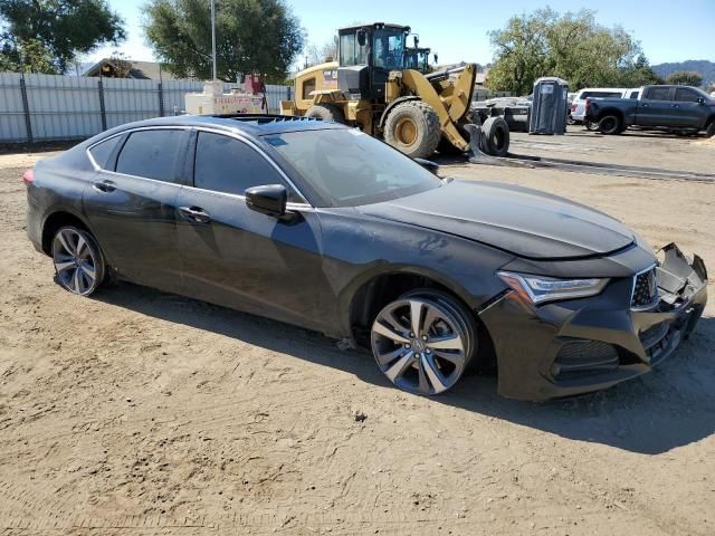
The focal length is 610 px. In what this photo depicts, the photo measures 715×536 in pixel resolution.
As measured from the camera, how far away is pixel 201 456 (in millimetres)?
2990

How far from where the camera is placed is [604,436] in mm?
3117

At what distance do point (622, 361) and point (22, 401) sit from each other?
3361 mm

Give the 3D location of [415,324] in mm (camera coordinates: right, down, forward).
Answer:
(328, 322, 3463)

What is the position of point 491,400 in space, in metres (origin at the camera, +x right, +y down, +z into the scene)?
(0.77, 0.76, 3.48)

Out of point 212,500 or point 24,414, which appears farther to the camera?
point 24,414

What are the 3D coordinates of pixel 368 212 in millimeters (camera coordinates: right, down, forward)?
(64, -334, 3664)

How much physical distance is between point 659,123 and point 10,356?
89.0 feet

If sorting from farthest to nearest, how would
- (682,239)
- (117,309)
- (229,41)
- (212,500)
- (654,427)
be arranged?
1. (229,41)
2. (682,239)
3. (117,309)
4. (654,427)
5. (212,500)

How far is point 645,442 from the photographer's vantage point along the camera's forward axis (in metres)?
3.06

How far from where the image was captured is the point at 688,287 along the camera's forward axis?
3.80 meters

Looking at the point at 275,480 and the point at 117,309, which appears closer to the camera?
the point at 275,480

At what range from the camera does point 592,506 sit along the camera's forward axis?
8.57ft

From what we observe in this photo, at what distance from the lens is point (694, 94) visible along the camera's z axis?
2436 centimetres

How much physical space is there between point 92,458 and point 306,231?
66.7 inches

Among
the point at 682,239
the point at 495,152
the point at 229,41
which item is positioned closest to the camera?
the point at 682,239

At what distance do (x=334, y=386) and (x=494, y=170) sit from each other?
10.2 m

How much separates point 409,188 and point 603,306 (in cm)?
163

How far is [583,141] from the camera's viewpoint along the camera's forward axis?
23094mm

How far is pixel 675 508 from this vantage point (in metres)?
2.60

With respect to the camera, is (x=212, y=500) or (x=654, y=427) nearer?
(x=212, y=500)

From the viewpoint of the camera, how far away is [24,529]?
2.52 metres

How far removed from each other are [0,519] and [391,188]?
2.85 m
